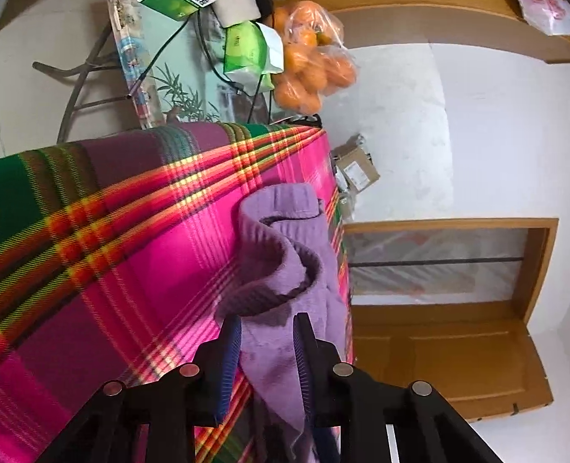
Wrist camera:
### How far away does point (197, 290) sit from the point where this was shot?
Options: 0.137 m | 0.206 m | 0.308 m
0.137 m

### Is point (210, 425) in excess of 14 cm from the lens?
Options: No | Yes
No

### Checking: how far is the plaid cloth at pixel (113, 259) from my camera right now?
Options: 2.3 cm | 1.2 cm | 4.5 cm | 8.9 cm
8.9 cm

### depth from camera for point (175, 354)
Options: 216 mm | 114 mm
114 mm

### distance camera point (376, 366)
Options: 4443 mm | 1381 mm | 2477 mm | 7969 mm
1381 mm

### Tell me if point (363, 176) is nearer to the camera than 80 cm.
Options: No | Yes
No

